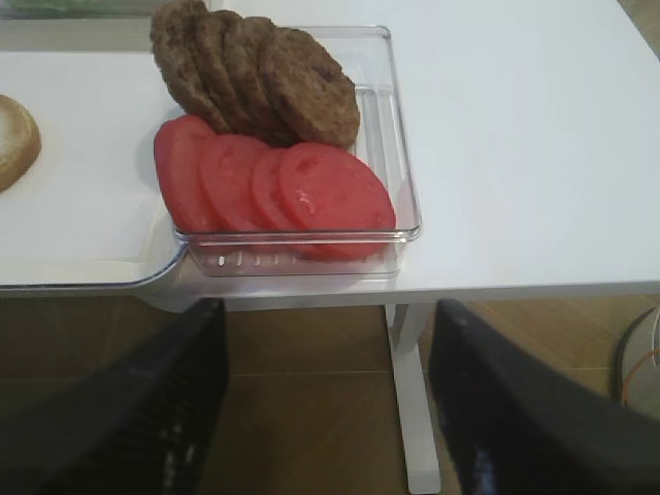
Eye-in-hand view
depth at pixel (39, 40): 16.6 in
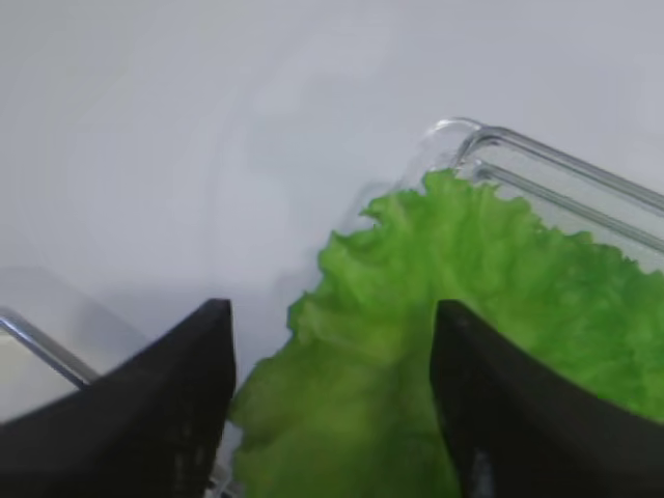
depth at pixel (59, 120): 10.3 in
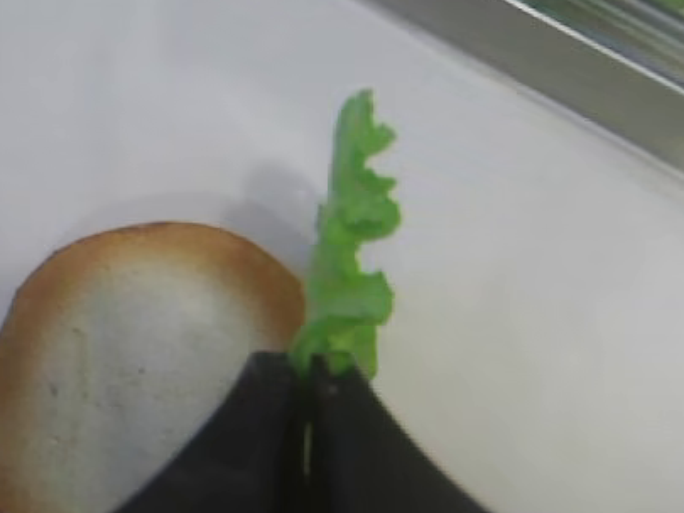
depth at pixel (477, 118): 8.8 in
